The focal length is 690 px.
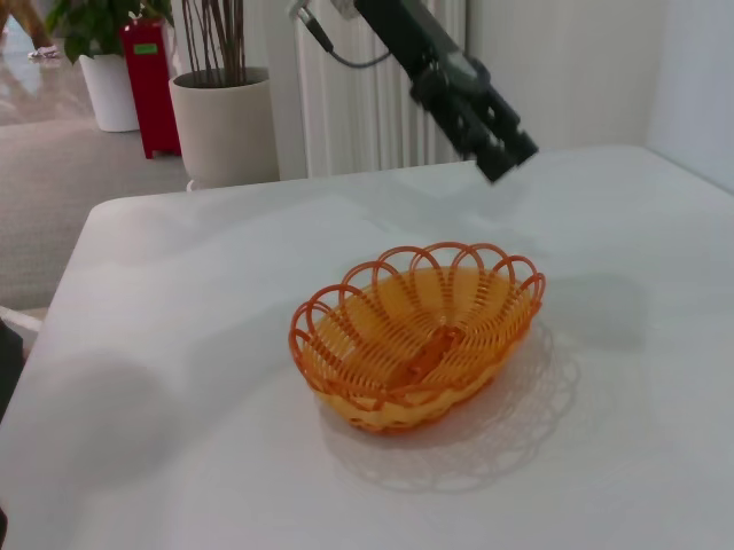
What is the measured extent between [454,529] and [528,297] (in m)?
0.162

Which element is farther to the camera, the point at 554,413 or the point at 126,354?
the point at 126,354

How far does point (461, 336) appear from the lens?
0.441m

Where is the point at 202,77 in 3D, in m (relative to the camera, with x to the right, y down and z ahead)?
(-0.587, -0.681, 2.384)

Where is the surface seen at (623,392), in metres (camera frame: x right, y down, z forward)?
(0.141, 0.066, 0.396)

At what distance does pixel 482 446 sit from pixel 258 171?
2.054m

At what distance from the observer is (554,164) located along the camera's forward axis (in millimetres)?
749

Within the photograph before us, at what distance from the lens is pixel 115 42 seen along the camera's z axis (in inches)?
117.20

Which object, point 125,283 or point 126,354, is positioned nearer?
point 126,354

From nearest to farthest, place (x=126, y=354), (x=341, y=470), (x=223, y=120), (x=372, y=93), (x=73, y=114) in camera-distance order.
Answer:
(x=341, y=470) → (x=126, y=354) → (x=372, y=93) → (x=223, y=120) → (x=73, y=114)

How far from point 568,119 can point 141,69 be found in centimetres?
233.4

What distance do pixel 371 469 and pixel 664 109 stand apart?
57.4cm

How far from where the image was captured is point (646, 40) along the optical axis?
78.1 cm

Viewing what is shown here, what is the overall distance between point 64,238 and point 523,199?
1.927 meters

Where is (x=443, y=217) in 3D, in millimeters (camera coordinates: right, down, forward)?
(63, -55, 638)

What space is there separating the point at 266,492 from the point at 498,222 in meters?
0.356

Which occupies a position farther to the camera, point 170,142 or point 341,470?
point 170,142

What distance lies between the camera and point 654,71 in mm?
767

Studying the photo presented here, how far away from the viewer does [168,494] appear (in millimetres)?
344

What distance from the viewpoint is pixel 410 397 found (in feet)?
1.175

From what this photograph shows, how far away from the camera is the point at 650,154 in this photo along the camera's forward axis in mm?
761

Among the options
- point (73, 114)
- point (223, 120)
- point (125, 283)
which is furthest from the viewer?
point (73, 114)

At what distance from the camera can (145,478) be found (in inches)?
13.98
